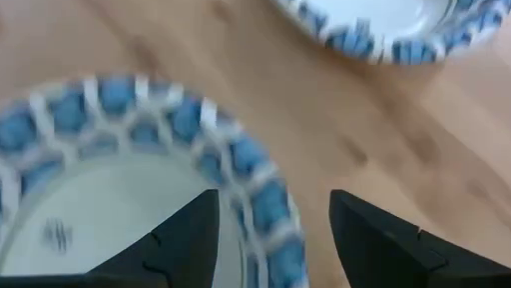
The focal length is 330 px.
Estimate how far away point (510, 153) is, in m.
0.22
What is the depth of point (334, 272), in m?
0.20
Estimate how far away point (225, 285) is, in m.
0.17
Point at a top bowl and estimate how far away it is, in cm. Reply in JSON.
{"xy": [403, 17], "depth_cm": 24.4}
